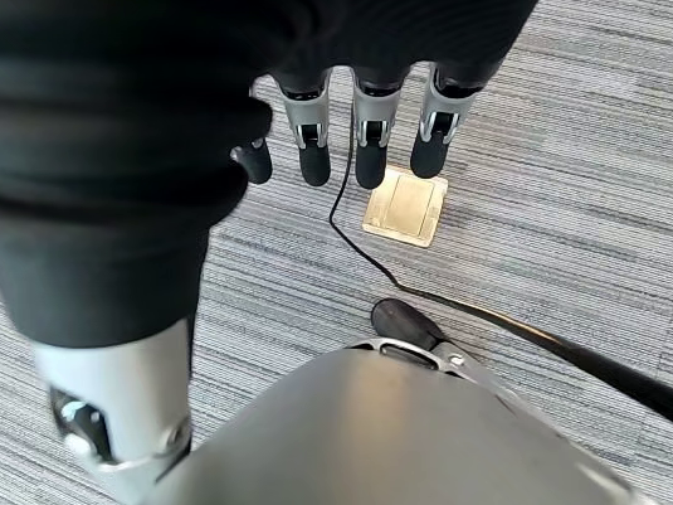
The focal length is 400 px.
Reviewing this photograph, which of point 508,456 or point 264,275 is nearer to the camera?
point 508,456

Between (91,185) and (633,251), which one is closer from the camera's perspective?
(91,185)

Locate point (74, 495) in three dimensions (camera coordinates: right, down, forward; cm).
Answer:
(-37.5, 34.8, 55.8)

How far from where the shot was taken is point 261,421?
0.11 meters

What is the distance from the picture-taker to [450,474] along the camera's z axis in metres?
0.09

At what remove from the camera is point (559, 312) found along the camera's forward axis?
535mm

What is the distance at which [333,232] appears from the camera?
57.5 centimetres

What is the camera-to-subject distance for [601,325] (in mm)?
527

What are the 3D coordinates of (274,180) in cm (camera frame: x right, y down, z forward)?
(-9.1, -10.6, 59.4)

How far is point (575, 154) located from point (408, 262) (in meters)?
0.27

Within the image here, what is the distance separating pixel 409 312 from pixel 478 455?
1.465 feet

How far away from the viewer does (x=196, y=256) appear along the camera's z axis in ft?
0.18

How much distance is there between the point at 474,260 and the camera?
55.7cm

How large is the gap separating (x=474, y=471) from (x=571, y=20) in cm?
68.6

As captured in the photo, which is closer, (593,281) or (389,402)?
(389,402)

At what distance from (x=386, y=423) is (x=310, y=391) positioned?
27mm

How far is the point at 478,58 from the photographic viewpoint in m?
0.09
